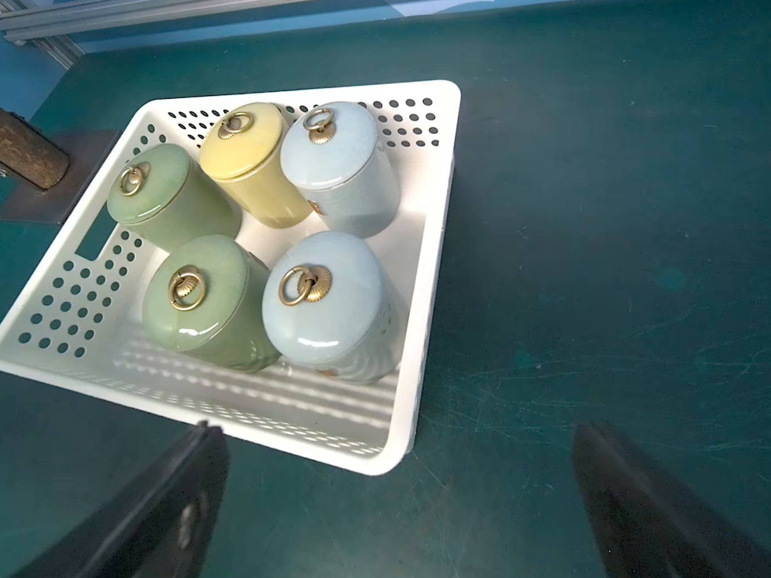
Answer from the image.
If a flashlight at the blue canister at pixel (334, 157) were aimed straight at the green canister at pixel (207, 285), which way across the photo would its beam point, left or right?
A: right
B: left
B
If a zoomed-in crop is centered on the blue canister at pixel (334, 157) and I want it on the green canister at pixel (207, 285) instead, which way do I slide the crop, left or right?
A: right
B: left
B
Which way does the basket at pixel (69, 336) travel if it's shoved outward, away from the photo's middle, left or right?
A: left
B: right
A
